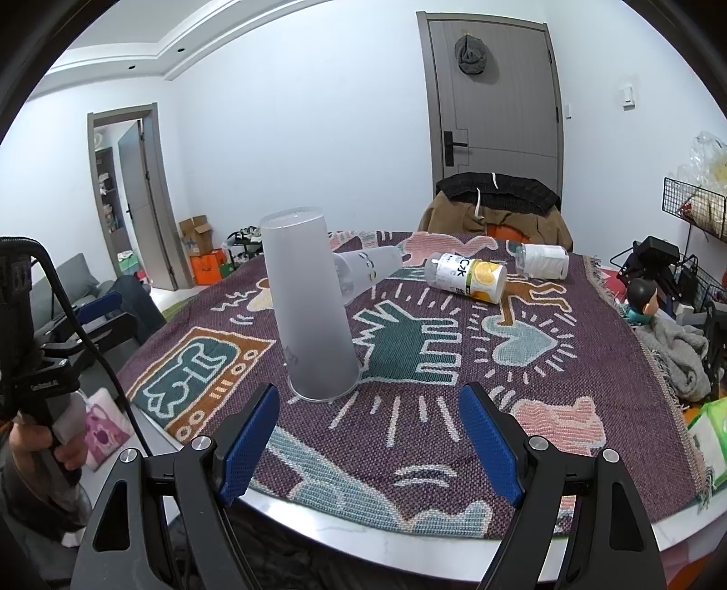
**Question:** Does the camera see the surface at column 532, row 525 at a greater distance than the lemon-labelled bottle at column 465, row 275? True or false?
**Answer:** False

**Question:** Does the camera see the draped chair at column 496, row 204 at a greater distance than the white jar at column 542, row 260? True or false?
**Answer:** True

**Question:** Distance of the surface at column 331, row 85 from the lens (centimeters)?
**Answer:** I'd estimate 143.5 centimeters.

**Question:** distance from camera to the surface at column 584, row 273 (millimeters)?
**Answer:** 475 millimeters.

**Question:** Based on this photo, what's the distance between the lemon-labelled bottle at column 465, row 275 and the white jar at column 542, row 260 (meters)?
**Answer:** Best guess: 0.185 meters.

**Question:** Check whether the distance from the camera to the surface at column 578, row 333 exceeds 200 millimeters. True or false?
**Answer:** True

